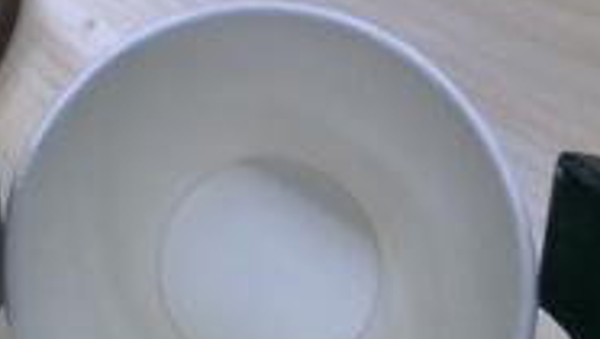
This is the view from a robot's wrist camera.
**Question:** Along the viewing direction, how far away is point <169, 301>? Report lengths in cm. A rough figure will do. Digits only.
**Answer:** 16

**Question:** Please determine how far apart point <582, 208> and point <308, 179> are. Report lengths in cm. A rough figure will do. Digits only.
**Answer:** 8

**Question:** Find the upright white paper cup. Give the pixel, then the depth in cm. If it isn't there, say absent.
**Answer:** <269, 279>, 17 centimeters

